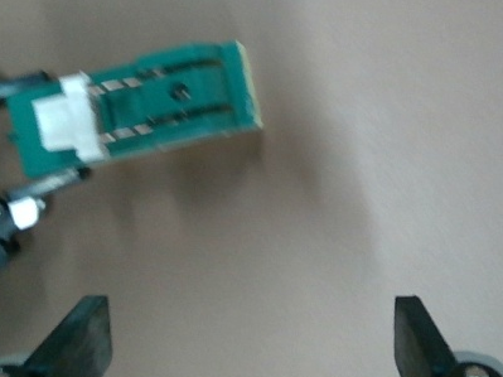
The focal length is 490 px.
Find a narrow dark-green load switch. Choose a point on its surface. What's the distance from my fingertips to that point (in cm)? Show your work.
Where the fingertips would meet: pixel (252, 313), depth ≈ 16.4 cm
Narrow dark-green load switch: pixel (187, 95), depth ≈ 22.2 cm
Ahead = object depth − fingertip depth = 22.2 − 16.4 = 5.8 cm
Right of the fingertips ≈ -3.3 cm
Down from the fingertips ≈ -7.8 cm
Straight-line distance = √(ahead² + right² + down²) = √(5.8² + (-3.3)² + (-7.8)²) = 10.3 cm
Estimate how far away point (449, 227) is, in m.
0.265
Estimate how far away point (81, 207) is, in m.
0.270
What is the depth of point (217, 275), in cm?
26.9
